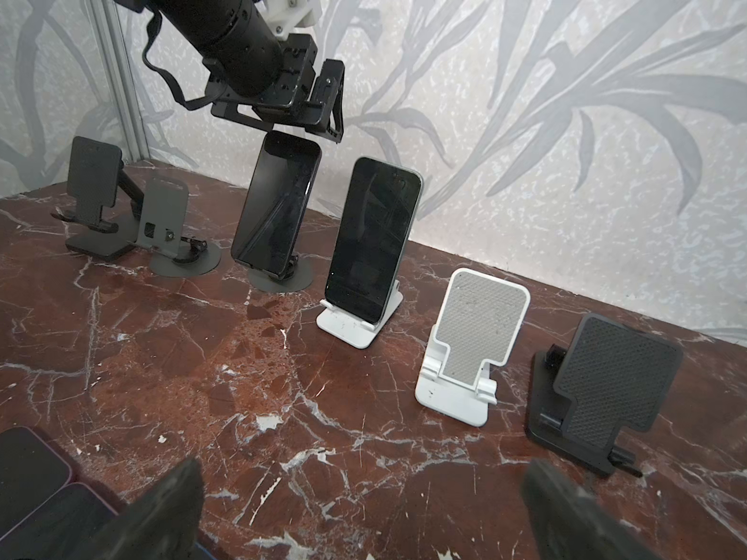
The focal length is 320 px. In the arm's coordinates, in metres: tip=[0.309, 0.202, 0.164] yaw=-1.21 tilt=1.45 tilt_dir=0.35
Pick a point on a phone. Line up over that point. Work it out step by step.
Phone: at (277, 202)
Going straight down, the gripper lands: below the image
Offset right in the image ≈ -0.094 m
Offset up in the image ≈ 0.304 m
Image right, in the arm's axes = (cos(yaw), sin(yaw)) = (cos(-1.21), sin(-1.21)) = (0.353, -0.936)
Image up, in the arm's axes = (-sin(yaw), cos(yaw)) = (0.936, 0.353)
Move = offset right · image right + offset up · image up = -0.094 · (0.353, -0.936) + 0.304 · (0.936, 0.353) = (0.251, 0.195) m
Goal = tip + move = (0.309, 0.202) + (0.251, 0.195) = (0.560, 0.397) m
Distance to move = √(0.251² + 0.195²) = 0.318 m
Lined up before moving (within 0.02 m)? 0.318 ≥ 0.02, so no
